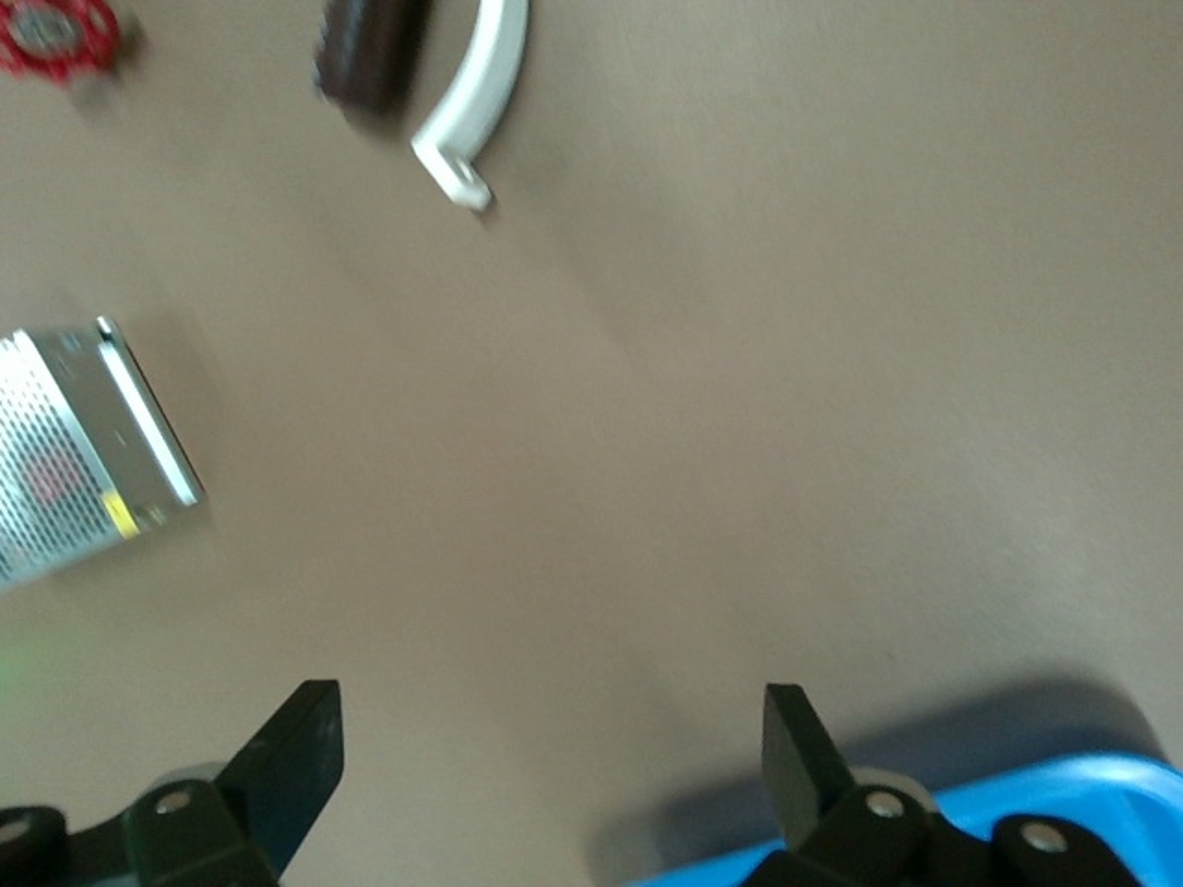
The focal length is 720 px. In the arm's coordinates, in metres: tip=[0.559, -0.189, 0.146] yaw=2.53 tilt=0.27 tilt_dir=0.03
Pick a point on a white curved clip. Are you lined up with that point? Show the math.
White curved clip: at (470, 109)
Spot straight below the gripper: (649, 508)
Offset right in the picture ≈ -0.063 m
Offset up in the picture ≈ 0.159 m
Picture right, in the arm's axes = (cos(yaw), sin(yaw)) = (cos(2.53), sin(2.53)) = (-0.819, 0.574)
Picture up, in the arm's axes = (-sin(yaw), cos(yaw)) = (-0.574, -0.819)
Move = offset right × picture right + offset up × picture up = -0.063 × (-0.819, 0.574) + 0.159 × (-0.574, -0.819) = (-0.040, -0.166) m
Goal = tip + move = (0.559, -0.189) + (-0.040, -0.166) = (0.519, -0.355) m
Length of the move = √((-0.040)² + (-0.166)²) = 0.171 m
Lined up (within 0.02 m)? 0.171 ≥ 0.02, so no
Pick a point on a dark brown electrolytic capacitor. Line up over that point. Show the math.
Dark brown electrolytic capacitor: at (363, 37)
Spot straight below the gripper: (649, 508)
Offset right in the picture ≈ -0.101 m
Offset up in the picture ≈ 0.186 m
Picture right, in the arm's axes = (cos(yaw), sin(yaw)) = (cos(2.53), sin(2.53)) = (-0.819, 0.574)
Picture up, in the arm's axes = (-sin(yaw), cos(yaw)) = (-0.574, -0.819)
Move = offset right × picture right + offset up × picture up = -0.101 × (-0.819, 0.574) + 0.186 × (-0.574, -0.819) = (-0.024, -0.210) m
Goal = tip + move = (0.559, -0.189) + (-0.024, -0.210) = (0.535, -0.399) m
Length of the move = √((-0.024)² + (-0.210)²) = 0.211 m
Lined up before moving (within 0.02 m)? 0.211 ≥ 0.02, so no
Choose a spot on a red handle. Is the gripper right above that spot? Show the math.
Red handle: at (50, 37)
Spot straight below the gripper: (649, 508)
Offset right in the picture ≈ -0.238 m
Offset up in the picture ≈ 0.196 m
Picture right, in the arm's axes = (cos(yaw), sin(yaw)) = (cos(2.53), sin(2.53)) = (-0.819, 0.574)
Picture up, in the arm's axes = (-sin(yaw), cos(yaw)) = (-0.574, -0.819)
Move = offset right × picture right + offset up × picture up = -0.238 × (-0.819, 0.574) + 0.196 × (-0.574, -0.819) = (0.082, -0.297) m
Goal = tip + move = (0.559, -0.189) + (0.082, -0.297) = (0.641, -0.486) m
Length of the move = √(0.082² + (-0.297)²) = 0.308 m
Lined up (within 0.02 m)? 0.308 ≥ 0.02, so no
